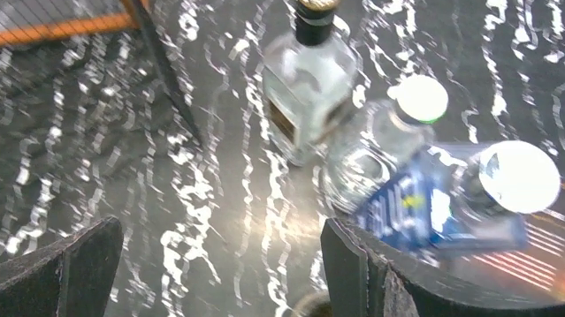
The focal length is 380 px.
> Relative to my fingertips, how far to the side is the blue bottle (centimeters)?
Right by 11.7 centimeters
